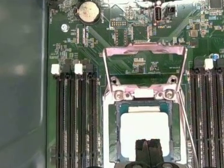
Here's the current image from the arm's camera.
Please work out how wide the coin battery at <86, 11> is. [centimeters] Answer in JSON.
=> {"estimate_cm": 2.3}
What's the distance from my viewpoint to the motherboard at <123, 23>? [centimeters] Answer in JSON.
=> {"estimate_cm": 23.3}
